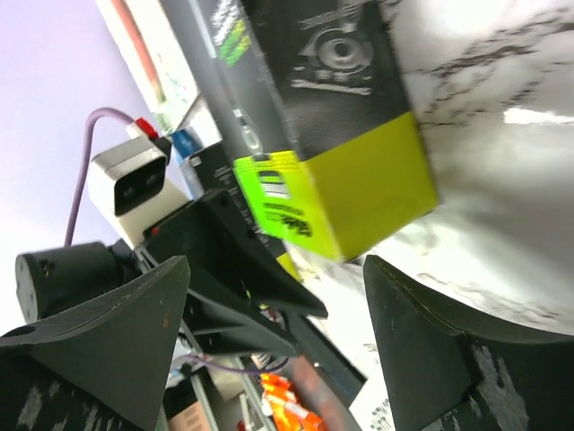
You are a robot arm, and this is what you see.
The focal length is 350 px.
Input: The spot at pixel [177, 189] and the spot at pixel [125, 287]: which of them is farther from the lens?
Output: The spot at pixel [177, 189]
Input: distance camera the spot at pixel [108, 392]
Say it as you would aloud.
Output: Eight centimetres
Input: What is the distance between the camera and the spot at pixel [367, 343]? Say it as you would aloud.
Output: Thirty-one centimetres
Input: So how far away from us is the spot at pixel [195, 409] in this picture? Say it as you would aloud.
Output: Two hundred fifty-two centimetres
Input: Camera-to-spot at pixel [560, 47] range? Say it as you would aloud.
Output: Nine centimetres
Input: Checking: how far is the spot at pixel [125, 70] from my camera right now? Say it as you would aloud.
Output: Seventy centimetres
